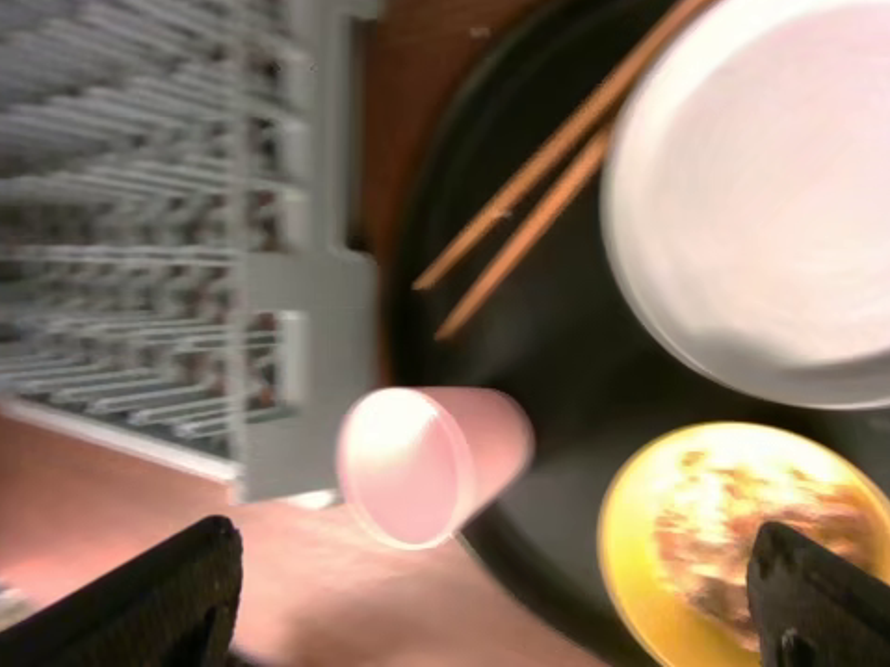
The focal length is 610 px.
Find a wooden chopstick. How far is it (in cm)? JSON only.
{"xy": [584, 164], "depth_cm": 32.1}
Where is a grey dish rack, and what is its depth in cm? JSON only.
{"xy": [168, 314], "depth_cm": 49.6}
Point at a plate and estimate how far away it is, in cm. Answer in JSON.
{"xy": [850, 171], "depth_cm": 26.1}
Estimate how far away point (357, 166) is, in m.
0.406
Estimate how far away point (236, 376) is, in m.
0.330
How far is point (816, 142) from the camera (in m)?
0.266
